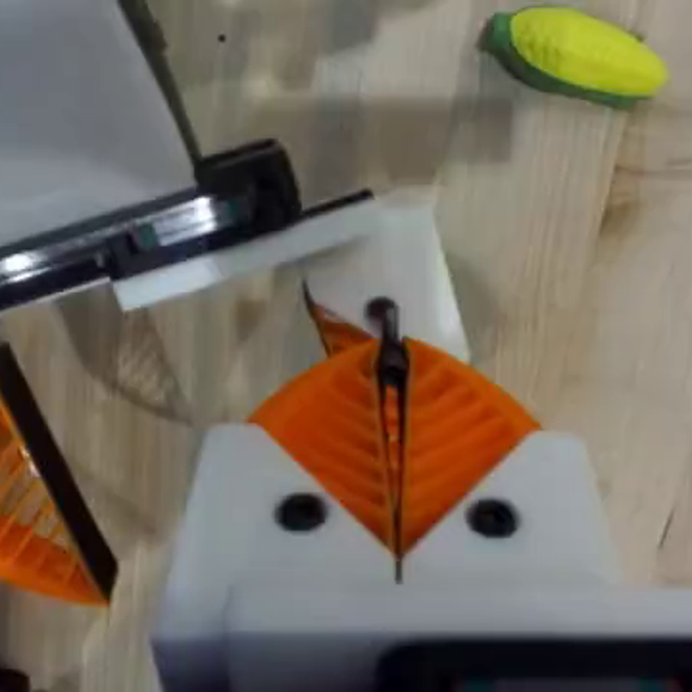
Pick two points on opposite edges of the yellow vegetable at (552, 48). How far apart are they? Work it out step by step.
Actual size ≈ 9.2 cm
Endpoints: (483, 32), (668, 75)
Size in pixels = sqrt((668 - 483)^2 + (75 - 32)^2) = 190 px
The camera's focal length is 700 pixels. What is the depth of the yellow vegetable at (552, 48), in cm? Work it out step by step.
Distance = focal length * actual size / size in pixels = 700 * 9.2 / 190 = 33.9 cm
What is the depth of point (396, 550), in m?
0.121
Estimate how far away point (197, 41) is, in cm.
33.8
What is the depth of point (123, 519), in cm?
40.8
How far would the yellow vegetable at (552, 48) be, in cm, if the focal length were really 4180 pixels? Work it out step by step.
Distance = focal length * actual size / size in pixels = 4180 * 9.2 / 190 = 202.4 cm
